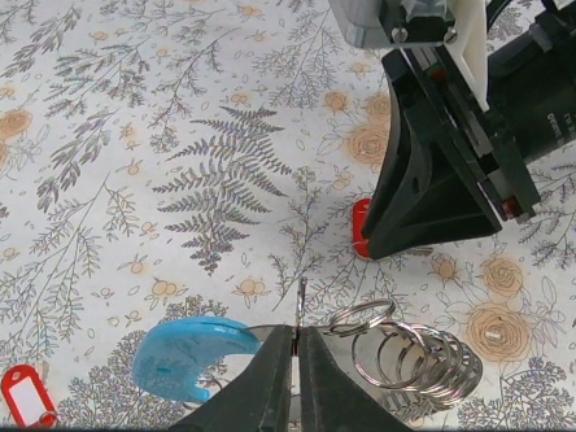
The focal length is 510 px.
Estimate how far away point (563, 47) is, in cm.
22.1
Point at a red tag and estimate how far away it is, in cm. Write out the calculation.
Location: (30, 404)
Opposite edges: (9, 407), (44, 390)
Apparent size = sqrt((44 - 9)^2 + (407 - 390)^2) = 39 px
Physical size: about 2.2 cm
Distance = focal length * physical size / apparent size = 510 * 2.2 / 39 = 28.8 cm
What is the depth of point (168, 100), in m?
0.42
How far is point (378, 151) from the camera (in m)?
0.39
